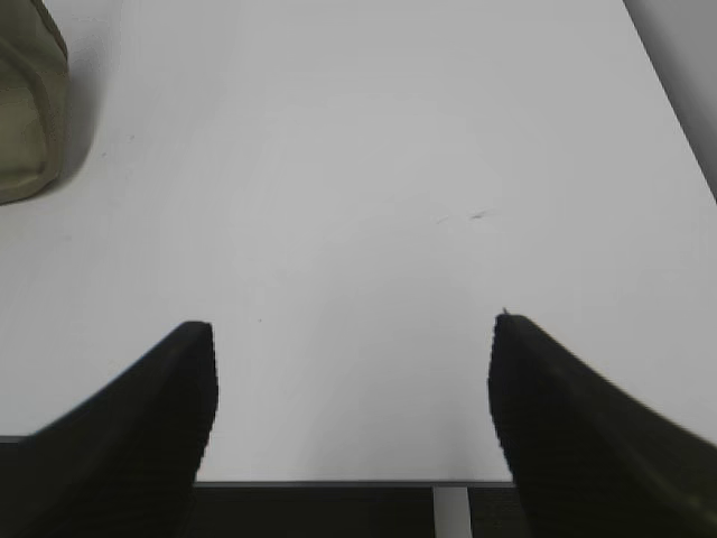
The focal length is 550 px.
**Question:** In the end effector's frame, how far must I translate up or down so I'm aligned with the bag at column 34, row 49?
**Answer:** Up: 4.7 cm

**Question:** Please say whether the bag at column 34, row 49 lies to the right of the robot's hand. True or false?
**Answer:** False

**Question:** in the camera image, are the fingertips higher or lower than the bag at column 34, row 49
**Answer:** Lower

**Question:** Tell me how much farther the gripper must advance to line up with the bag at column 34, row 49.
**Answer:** 22.5 cm

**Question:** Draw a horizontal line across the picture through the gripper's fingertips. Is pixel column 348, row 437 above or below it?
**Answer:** Below

